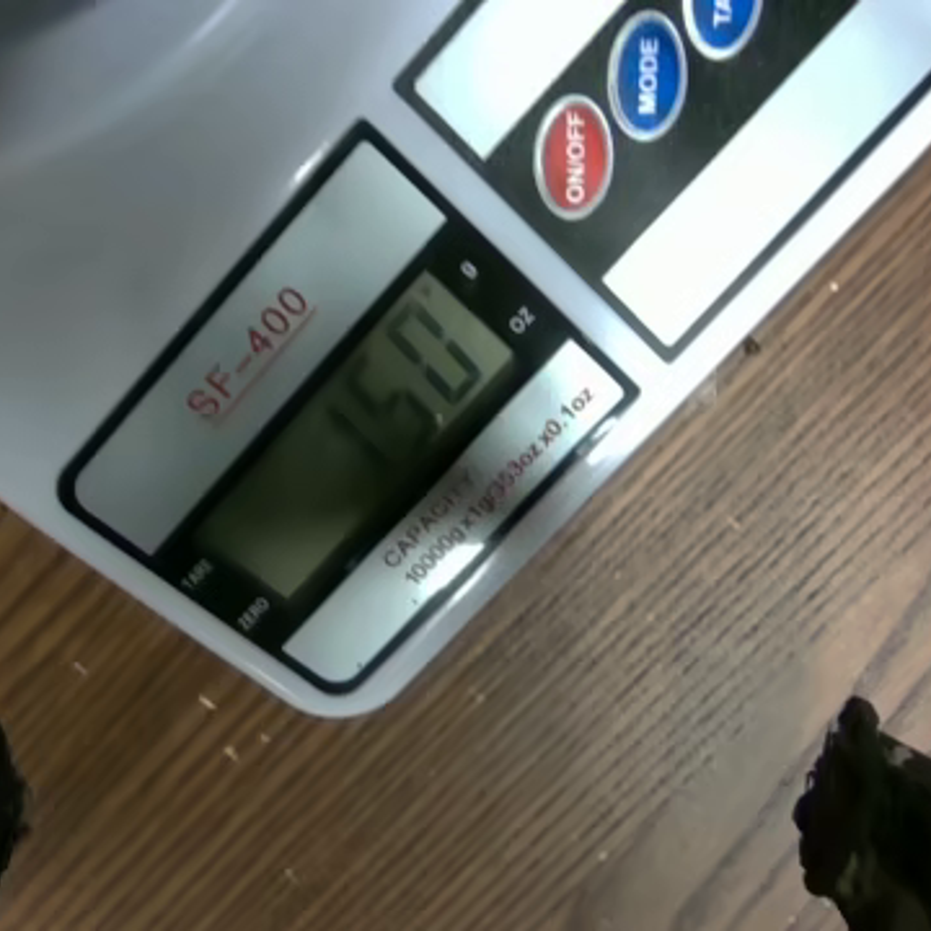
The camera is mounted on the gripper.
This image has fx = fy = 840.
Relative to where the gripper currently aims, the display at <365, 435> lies 0.9 cm to the left and 2.2 cm up.
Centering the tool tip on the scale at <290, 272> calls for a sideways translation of 1.8 cm to the left.
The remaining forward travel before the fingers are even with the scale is 4.4 cm.
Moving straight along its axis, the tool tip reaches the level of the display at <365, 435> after 4.2 cm.
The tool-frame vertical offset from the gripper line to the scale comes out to 4.6 cm up.
